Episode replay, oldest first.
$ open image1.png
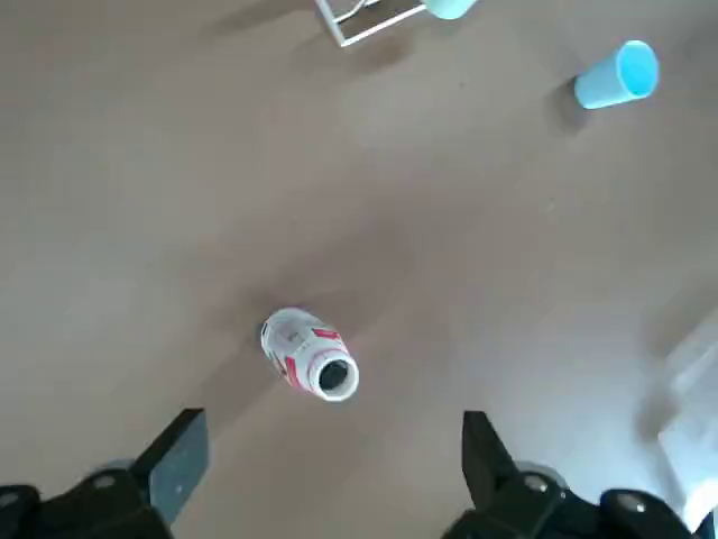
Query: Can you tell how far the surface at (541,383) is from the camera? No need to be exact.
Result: It's roughly 0.66 metres from the lens.
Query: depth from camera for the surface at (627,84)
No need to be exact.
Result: I'd say 0.61 metres.
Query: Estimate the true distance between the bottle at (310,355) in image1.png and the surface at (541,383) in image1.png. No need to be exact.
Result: Straight line: 0.45 metres.
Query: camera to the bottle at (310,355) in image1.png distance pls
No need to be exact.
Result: About 0.35 metres.
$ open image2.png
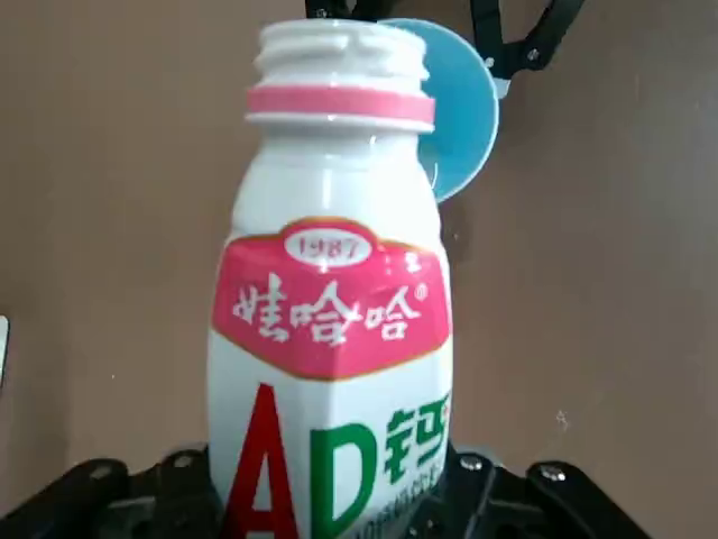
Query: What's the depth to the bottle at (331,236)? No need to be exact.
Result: The camera is 0.08 metres from the bottle at (331,236).
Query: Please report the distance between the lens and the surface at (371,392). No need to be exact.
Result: Close to 0.08 metres.
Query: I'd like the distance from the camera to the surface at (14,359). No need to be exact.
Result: That's 0.25 metres.
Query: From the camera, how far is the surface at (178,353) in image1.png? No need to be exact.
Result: Depth: 0.48 metres.
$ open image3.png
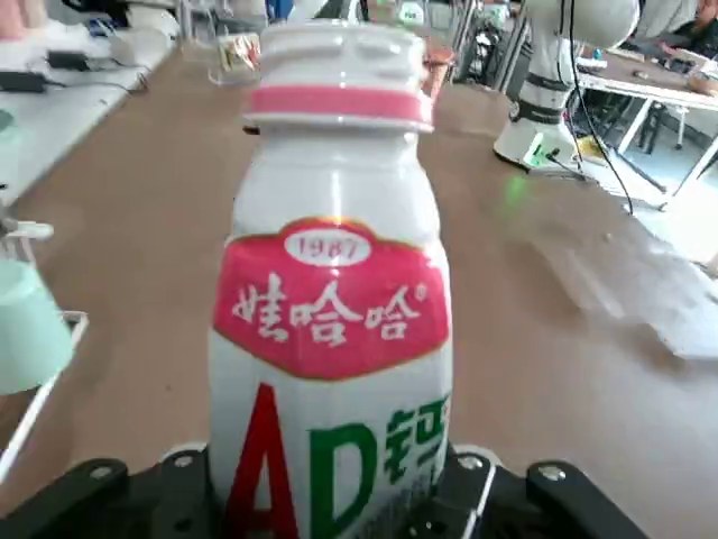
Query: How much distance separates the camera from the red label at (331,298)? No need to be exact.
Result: Approximately 0.07 metres.
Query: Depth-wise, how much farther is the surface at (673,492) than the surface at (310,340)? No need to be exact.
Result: Looks like 0.38 metres.
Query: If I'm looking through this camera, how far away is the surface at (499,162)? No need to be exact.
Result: 1.10 metres.
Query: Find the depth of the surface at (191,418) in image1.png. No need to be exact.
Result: Looks like 0.13 metres.
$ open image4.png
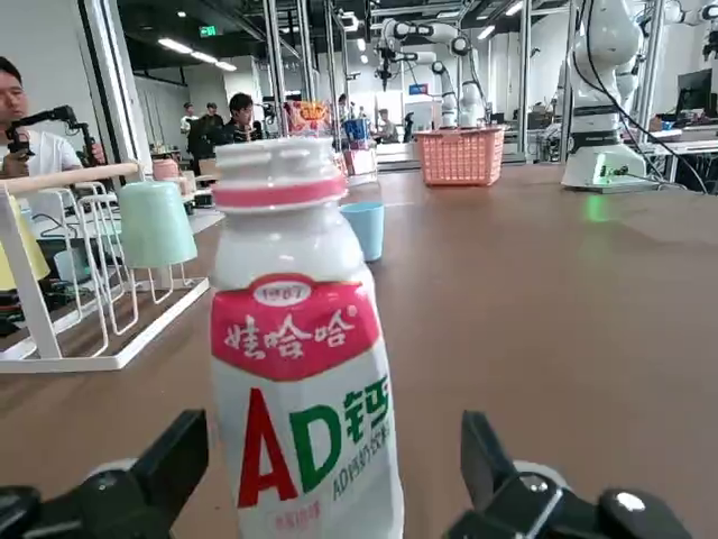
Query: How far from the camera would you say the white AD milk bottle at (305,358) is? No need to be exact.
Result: 0.11 metres from the camera.
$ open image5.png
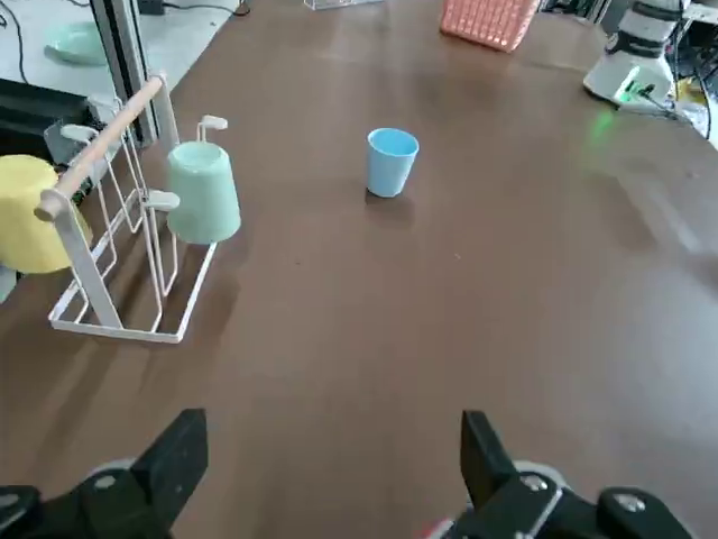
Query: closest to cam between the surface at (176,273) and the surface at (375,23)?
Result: I'd say the surface at (176,273).
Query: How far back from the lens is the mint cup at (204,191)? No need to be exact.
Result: I'd estimate 0.41 metres.
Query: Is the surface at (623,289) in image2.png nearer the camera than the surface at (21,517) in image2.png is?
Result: No.
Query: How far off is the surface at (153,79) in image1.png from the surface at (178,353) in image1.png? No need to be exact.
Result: It comes to 0.29 metres.
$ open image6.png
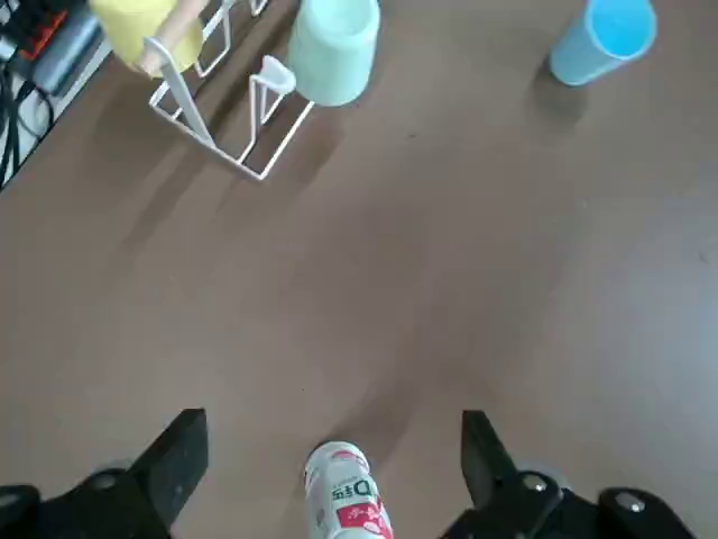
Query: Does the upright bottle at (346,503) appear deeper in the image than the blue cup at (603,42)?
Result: No.
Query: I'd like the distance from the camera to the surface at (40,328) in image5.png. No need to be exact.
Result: Roughly 0.44 metres.
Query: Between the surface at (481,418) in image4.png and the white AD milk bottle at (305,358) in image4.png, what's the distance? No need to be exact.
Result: They're about 0.06 metres apart.
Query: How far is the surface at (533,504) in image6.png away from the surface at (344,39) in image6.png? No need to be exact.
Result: Approximately 0.31 metres.
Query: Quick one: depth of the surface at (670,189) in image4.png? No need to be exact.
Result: Looks like 1.07 metres.
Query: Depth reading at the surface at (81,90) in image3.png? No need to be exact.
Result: I'd estimate 1.02 metres.
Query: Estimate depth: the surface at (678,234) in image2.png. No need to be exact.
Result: Looks like 0.25 metres.
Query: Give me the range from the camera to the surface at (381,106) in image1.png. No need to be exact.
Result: That's 0.55 metres.
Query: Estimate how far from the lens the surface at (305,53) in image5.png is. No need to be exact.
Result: Somewhere near 1.01 metres.
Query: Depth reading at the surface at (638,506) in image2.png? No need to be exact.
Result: I'd estimate 0.24 metres.
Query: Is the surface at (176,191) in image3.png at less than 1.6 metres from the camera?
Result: Yes.
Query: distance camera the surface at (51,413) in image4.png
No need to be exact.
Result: Its depth is about 0.35 metres.
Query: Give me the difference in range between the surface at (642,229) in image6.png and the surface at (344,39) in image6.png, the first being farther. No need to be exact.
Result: Looks like 0.22 metres.
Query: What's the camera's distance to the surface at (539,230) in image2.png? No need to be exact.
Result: I'd estimate 0.25 metres.
